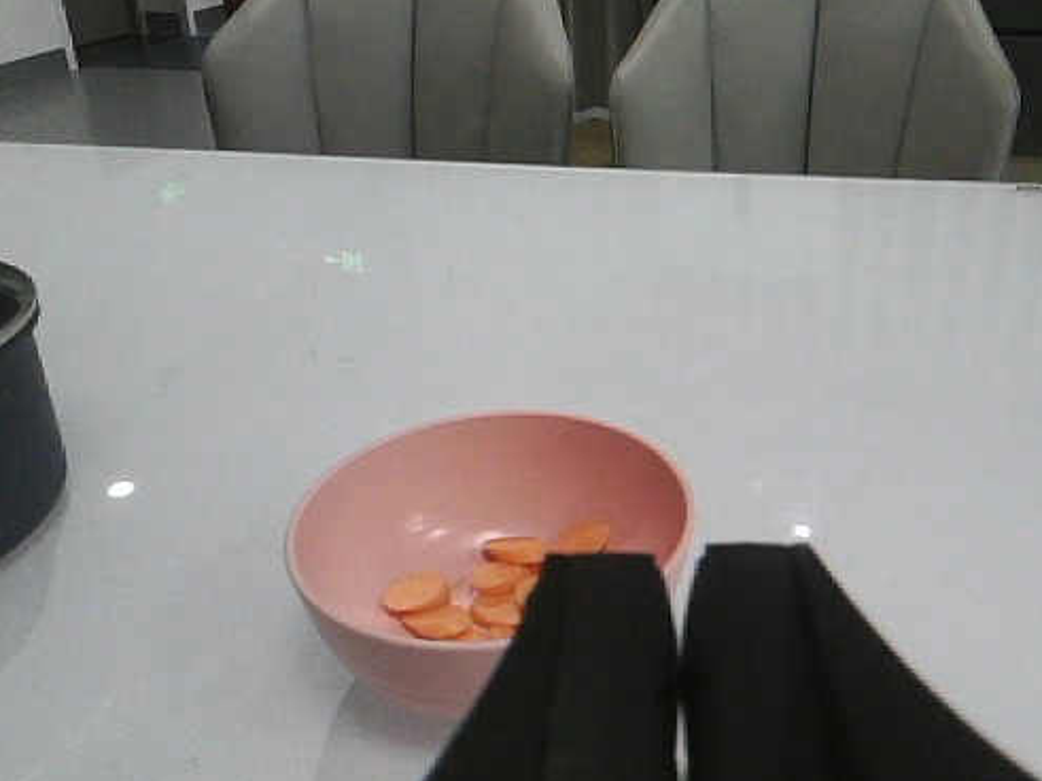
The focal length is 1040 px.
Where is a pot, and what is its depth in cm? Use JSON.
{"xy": [20, 440], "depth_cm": 41.8}
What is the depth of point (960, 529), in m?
0.441
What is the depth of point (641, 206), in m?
0.824
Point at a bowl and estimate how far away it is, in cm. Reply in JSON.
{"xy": [412, 504], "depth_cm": 40.8}
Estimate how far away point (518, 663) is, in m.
0.093
